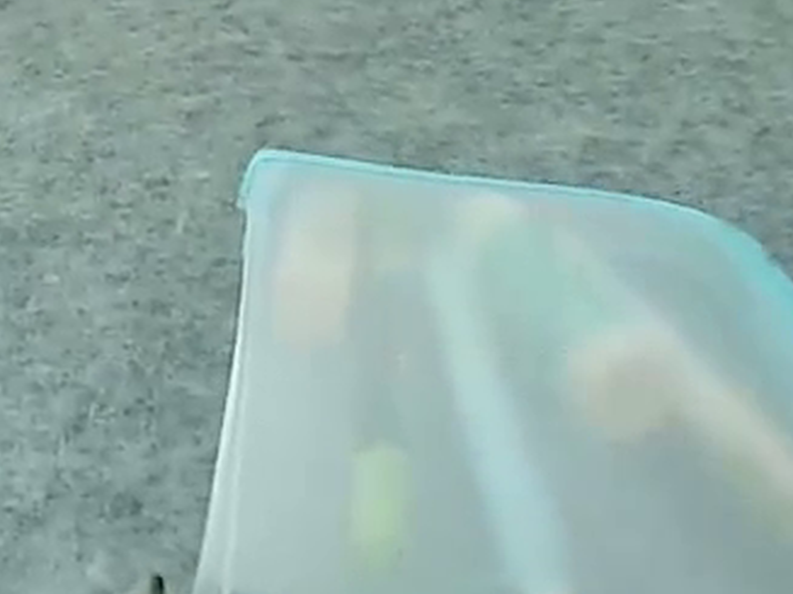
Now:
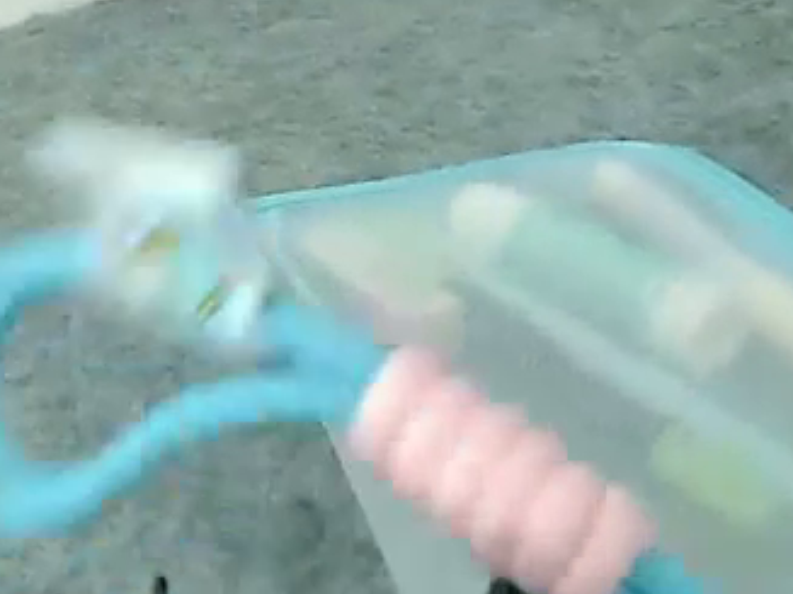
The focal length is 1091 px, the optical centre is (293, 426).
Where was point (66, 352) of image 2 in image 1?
[164, 256]
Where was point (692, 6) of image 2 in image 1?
out of view
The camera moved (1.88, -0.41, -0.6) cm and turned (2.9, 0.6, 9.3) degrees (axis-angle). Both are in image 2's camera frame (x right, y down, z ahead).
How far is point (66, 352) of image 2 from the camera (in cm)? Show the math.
In image 1: (164, 256)
Lens distortion: small
With the camera's turn undone = (164, 256) rotated by (-2.9, -0.6, -9.3) degrees = (132, 336)
Disparity in x = 132 − 66 = 66 px
Pixels from centre = 132 − 293 = -161 px
Depth = (focal length × move right − pixels from centre × move ahead) ÷ disparity = (1091 × 1.88 − (-161) × (-0.6)) ÷ 66 = (2051.08 − 96.6) ÷ 66 = 1954.48 ÷ 66 = 29.6 cm
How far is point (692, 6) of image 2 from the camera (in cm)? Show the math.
In image 1: out of view, so can't triangulate
Depth by eye ≈ 35.5 cm
